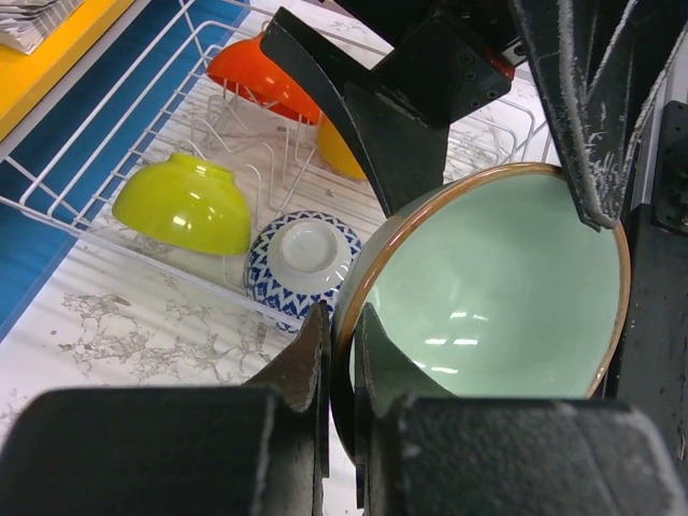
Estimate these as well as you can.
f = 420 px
> Which way must the pale mint bowl located at (488, 282) move to reach the lime-green bowl located at (183, 201), left or right?
(A) left
(B) right
(A) left
> To end up at the lime-green bowl located at (183, 201), should the blue-white patterned bowl located at (302, 255) be nudged left or right?
(A) right
(B) left
(B) left
> Is the lime-green bowl located at (183, 201) narrower than a width of 4 centimeters?
(A) Yes
(B) No
(B) No
> Okay, so there's the pale mint bowl located at (488, 282). Is the orange bowl located at (240, 69) farther from the camera than that, or closer?
(A) closer
(B) farther
(B) farther
> Going by the image alone, is the orange bowl located at (240, 69) on the right or the left of the pale mint bowl located at (488, 282)?
(A) left
(B) right
(A) left
